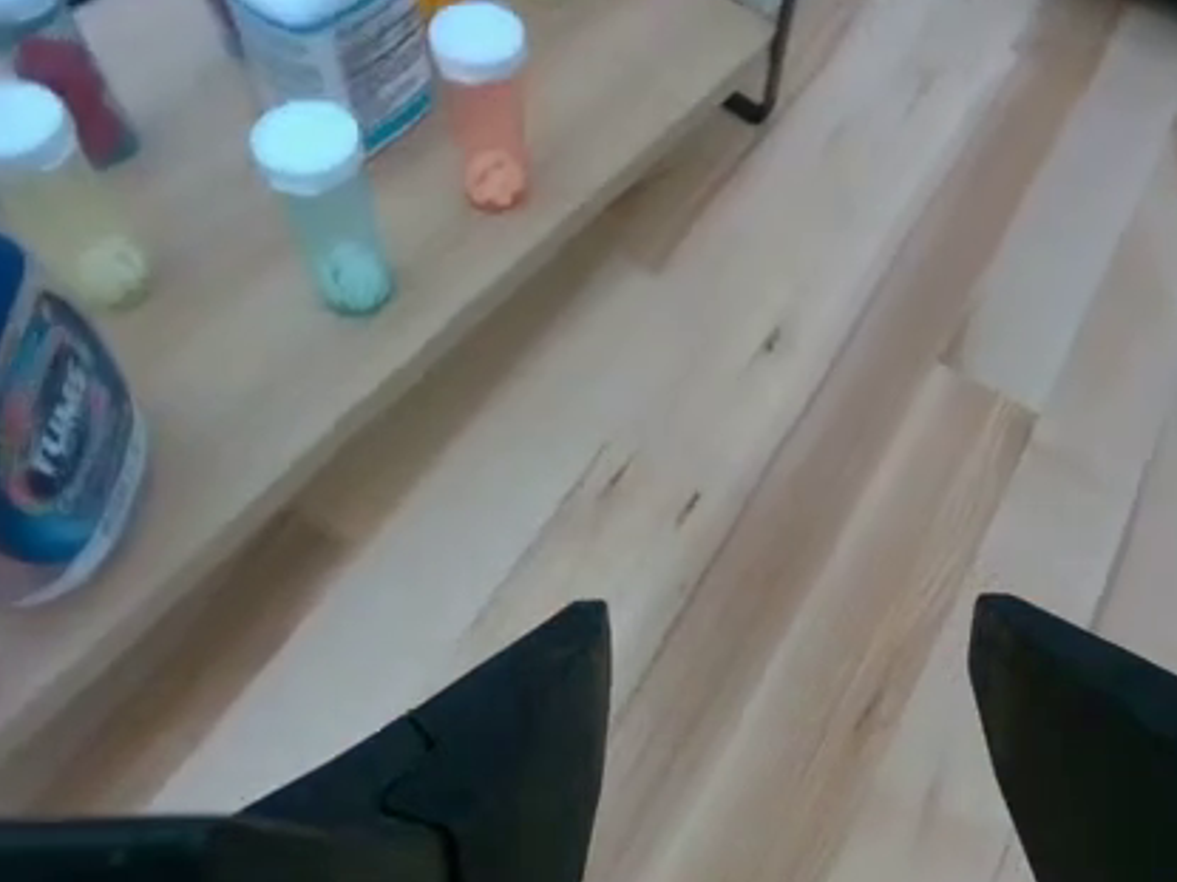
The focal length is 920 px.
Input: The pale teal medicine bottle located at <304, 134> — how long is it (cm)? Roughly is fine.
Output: about 6 centimetres
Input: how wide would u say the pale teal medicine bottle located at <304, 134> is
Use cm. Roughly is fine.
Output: about 2 centimetres
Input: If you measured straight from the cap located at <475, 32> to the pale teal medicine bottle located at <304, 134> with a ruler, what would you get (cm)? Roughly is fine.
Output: about 6 centimetres
